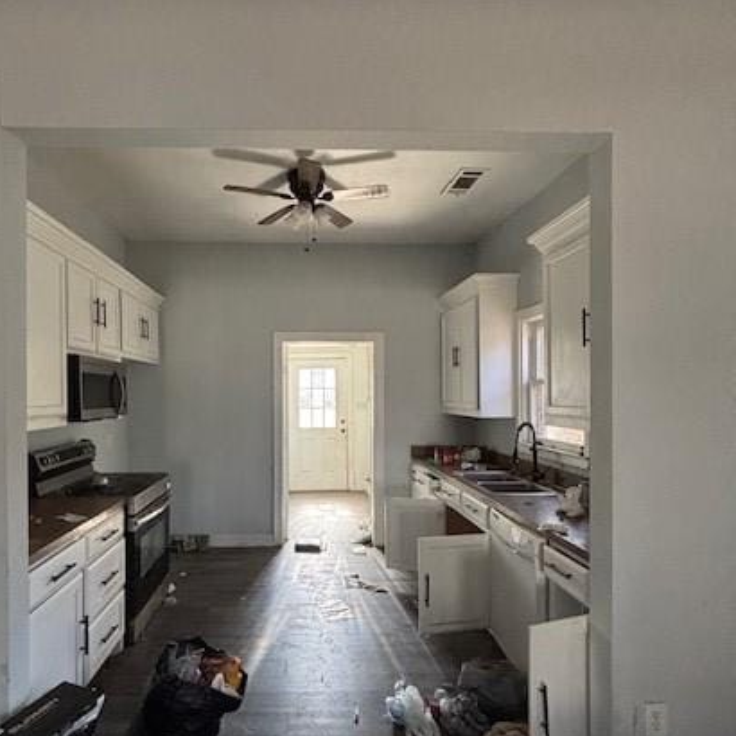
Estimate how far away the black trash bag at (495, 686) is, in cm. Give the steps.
Edge pixels: (456, 686), (526, 686)
Physical span ≈ 30.4 cm
Span in pixels = 526 − 456 = 70 px
Focal length ≈ 550 px
Distance from the camera = focal length × physical span / span in pixels = 550 × 30.4 / 70 = 238.9 cm
